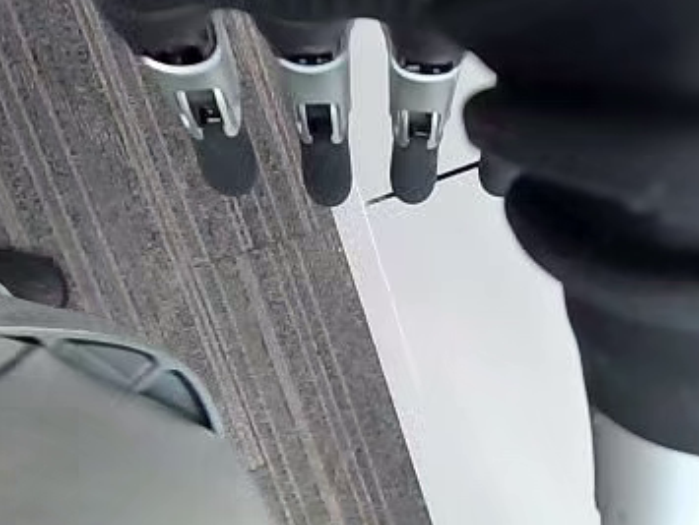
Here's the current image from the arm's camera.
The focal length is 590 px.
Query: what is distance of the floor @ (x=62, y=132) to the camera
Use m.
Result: 0.567
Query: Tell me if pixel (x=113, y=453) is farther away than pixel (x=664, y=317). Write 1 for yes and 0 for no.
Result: 1
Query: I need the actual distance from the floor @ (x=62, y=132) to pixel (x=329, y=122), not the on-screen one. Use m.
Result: 0.450
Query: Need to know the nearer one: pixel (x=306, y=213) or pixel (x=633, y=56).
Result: pixel (x=633, y=56)
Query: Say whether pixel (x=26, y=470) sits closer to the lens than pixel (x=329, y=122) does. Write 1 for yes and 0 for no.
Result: 1
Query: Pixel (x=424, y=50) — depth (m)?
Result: 0.135
